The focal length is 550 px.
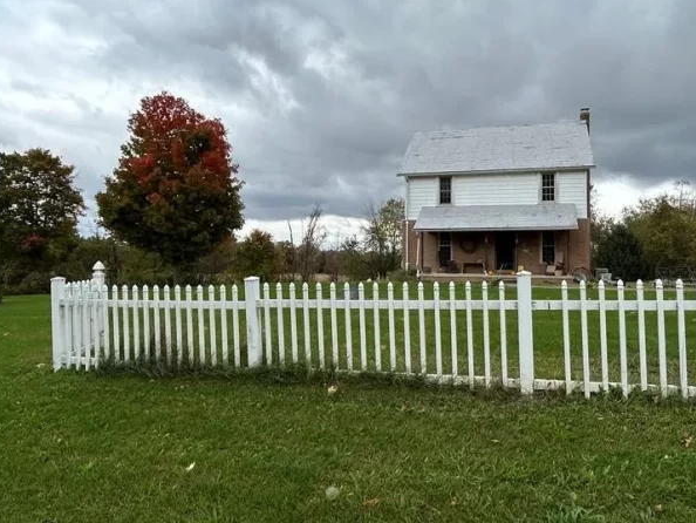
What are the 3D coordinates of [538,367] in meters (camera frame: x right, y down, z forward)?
(2.04, 1.13, 5.85)

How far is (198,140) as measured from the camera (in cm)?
2340

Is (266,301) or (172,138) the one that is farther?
(172,138)

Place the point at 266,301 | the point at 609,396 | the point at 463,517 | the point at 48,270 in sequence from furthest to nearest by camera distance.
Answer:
the point at 48,270 > the point at 266,301 > the point at 609,396 > the point at 463,517

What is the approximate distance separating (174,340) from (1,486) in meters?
2.97

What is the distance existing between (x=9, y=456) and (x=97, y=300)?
2.89 metres

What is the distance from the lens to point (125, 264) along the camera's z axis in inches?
1083

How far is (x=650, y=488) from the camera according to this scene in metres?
3.08

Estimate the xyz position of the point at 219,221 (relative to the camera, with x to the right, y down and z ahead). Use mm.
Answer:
(-5320, -1701, 22808)

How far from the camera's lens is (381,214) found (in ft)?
112

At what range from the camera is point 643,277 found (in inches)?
979

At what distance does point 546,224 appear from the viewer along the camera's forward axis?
23891 millimetres

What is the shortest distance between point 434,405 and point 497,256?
21988mm

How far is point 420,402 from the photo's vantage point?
4.86 meters

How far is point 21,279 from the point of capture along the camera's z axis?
31923 mm

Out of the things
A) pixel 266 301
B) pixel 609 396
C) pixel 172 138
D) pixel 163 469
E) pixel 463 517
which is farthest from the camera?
pixel 172 138

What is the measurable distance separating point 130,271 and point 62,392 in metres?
21.8

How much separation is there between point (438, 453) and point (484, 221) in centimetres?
2235

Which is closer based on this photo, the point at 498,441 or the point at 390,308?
the point at 498,441

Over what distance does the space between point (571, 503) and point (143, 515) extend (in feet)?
7.56

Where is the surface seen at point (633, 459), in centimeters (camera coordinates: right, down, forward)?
(181, 125, 348)

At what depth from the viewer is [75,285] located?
676 cm

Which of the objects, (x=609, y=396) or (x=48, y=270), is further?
(x=48, y=270)
